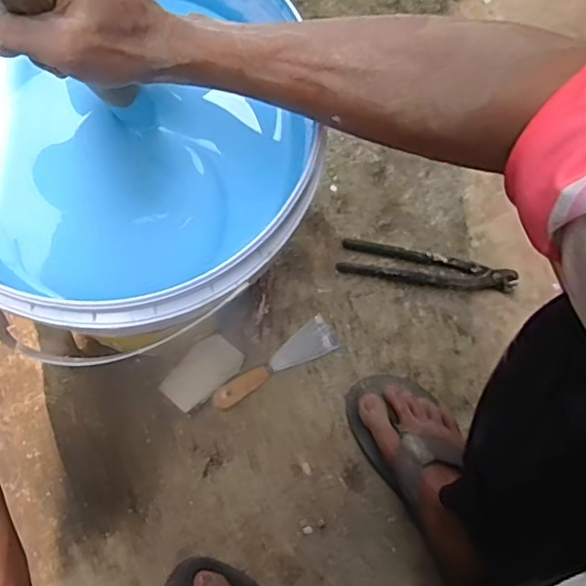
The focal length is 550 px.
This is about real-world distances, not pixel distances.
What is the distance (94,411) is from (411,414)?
14.87 inches

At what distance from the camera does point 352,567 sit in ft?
2.171

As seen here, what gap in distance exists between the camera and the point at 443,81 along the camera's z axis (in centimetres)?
29.5

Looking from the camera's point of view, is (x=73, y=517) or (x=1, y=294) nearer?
(x=1, y=294)

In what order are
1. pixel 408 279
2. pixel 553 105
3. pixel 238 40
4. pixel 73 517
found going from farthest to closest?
pixel 408 279, pixel 73 517, pixel 238 40, pixel 553 105

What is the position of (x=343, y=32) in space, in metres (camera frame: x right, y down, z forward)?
(0.027, -0.144, 0.309)

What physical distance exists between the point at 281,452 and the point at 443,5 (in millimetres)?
705

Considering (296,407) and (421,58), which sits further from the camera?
(296,407)

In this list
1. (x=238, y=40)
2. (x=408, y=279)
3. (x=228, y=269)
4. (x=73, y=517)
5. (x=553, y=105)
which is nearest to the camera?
(x=553, y=105)

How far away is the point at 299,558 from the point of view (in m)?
0.655

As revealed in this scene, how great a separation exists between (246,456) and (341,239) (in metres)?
0.303

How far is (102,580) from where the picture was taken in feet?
2.004

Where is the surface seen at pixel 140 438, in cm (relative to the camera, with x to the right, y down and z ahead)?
(-18.6, 17.6, 65.7)

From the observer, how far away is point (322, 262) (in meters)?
0.739

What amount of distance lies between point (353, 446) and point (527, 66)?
500 millimetres

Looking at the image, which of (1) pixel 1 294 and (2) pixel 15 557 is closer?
(2) pixel 15 557

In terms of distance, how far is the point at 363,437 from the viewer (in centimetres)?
68.4

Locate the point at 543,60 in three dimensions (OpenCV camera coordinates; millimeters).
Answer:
(120, -114, 288)

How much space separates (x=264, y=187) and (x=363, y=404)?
0.322 metres

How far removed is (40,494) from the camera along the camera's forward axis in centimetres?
62.3

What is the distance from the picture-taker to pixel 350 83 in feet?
1.014

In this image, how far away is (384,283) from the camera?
0.751 metres

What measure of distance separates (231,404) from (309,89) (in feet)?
1.426
